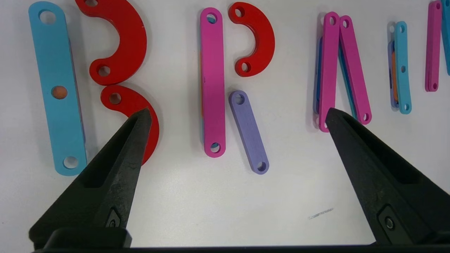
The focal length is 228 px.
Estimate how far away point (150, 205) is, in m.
0.197
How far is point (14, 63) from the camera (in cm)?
15.7
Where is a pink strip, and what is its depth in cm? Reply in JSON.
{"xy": [212, 80], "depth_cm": 19.9}
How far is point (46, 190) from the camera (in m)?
0.168
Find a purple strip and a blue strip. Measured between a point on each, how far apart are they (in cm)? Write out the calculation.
Purple strip: pixel (248, 131), depth ≈ 22.0 cm
Blue strip: pixel (58, 87), depth ≈ 15.9 cm
Gap in the image plane ≈ 14.5 cm
Depth gap = 22.0 - 15.9 = 6.1 cm
Distance = sqrt(gap in the image plane^2 + depth gap^2) = sqrt(14.5^2 + 6.1^2) = 15.7 cm
